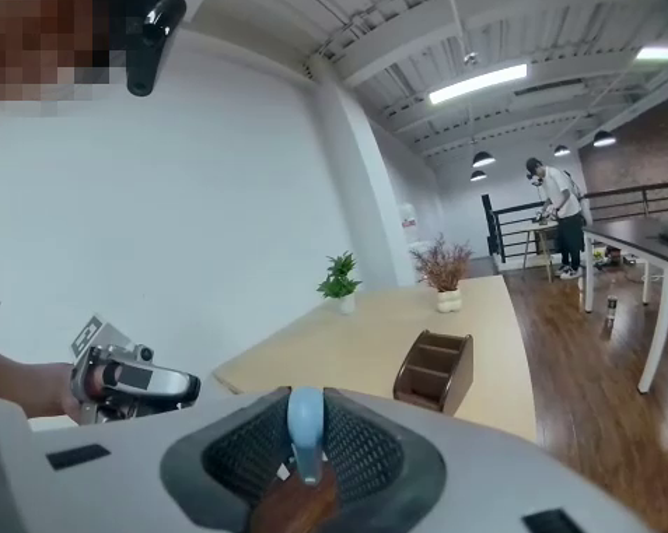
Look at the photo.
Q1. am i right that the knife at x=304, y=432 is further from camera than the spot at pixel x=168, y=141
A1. no

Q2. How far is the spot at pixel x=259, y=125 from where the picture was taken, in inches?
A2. 46.3 in

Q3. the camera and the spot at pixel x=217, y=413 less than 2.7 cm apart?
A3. no

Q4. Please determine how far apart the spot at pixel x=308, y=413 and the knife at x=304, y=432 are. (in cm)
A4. 1.0 cm

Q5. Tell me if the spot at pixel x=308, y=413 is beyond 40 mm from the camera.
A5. yes

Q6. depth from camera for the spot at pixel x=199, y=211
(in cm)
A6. 84.7 cm

